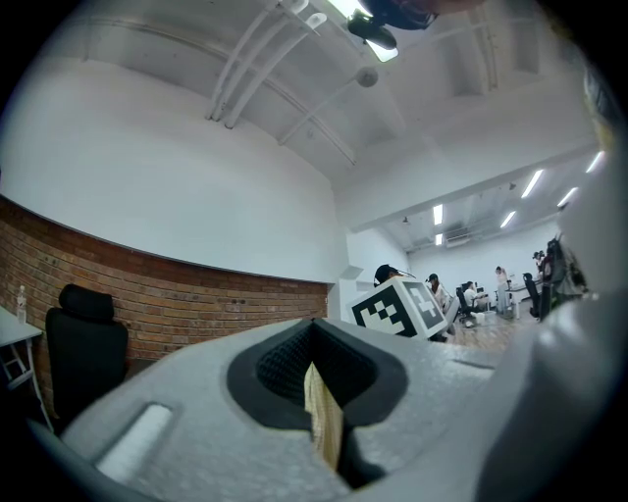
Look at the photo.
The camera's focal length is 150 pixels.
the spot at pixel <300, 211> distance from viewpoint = 1.64 m.
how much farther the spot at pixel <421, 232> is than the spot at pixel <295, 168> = 2.55 m.
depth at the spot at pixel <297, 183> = 1.70 m.
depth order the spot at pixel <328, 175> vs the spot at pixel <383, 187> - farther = The spot at pixel <328, 175>.
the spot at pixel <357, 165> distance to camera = 1.99 m.
